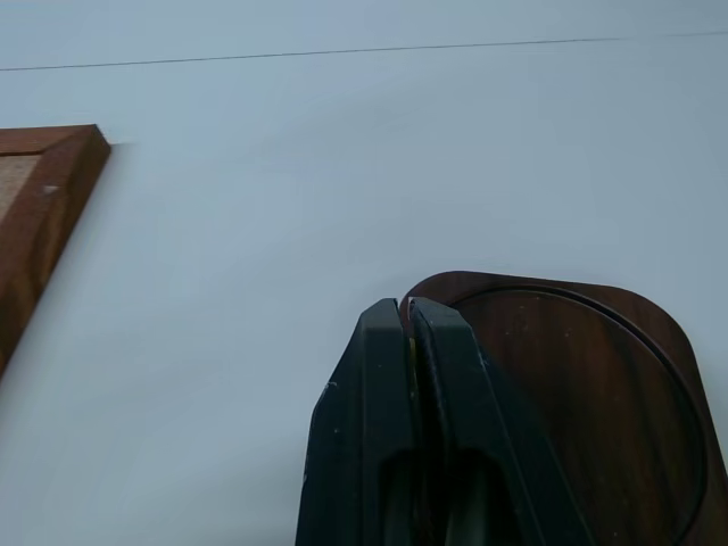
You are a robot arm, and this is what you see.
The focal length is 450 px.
[INFO] distance camera to point column 29, row 352 (mm): 149
[INFO] point column 499, row 309 depth (from camera) (mm): 133
[INFO] point column 493, row 321 depth from viewpoint (mm): 131
[INFO] dist point column 691, row 485 to point column 29, row 352 (mm): 195
[INFO] point column 691, row 485 depth value (mm): 103
